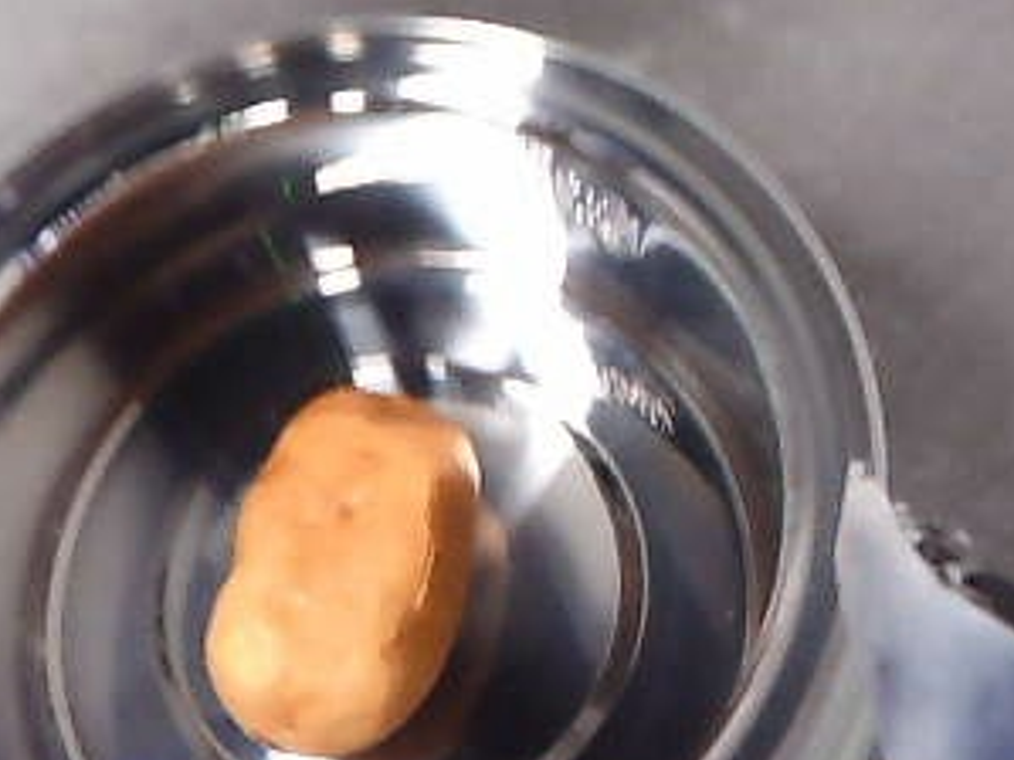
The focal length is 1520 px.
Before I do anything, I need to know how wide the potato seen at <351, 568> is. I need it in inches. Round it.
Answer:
roughly 2 in
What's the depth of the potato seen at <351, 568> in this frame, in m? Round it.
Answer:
I'd say 0.35 m.
